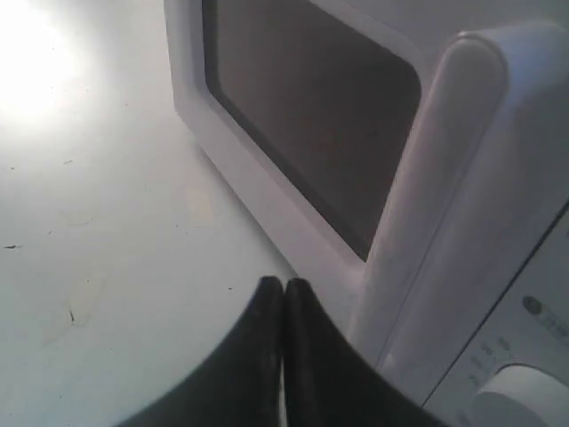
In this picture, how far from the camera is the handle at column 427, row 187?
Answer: 12.3 centimetres
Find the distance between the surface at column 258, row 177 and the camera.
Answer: 30.2 centimetres
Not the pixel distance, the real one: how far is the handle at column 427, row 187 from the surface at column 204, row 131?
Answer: 27.1 centimetres
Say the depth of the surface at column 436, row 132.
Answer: 11.4 centimetres
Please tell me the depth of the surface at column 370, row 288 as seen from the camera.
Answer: 16.2 centimetres
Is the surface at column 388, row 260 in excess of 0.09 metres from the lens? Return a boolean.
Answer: True
